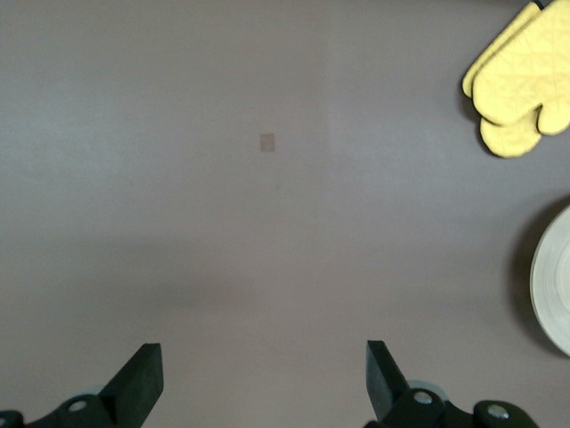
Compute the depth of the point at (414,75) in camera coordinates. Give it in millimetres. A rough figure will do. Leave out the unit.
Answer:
557
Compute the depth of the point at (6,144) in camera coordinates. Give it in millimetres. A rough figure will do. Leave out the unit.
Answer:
554
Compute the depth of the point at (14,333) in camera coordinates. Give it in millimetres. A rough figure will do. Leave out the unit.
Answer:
578
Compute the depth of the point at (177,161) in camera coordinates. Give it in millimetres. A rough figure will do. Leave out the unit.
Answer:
560
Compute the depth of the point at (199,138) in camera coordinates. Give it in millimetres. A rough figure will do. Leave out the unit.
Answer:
558
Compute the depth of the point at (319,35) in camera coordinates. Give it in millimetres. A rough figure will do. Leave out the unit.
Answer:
550
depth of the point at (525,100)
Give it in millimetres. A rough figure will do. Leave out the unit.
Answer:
532
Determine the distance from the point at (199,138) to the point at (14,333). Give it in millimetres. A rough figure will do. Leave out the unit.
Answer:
453
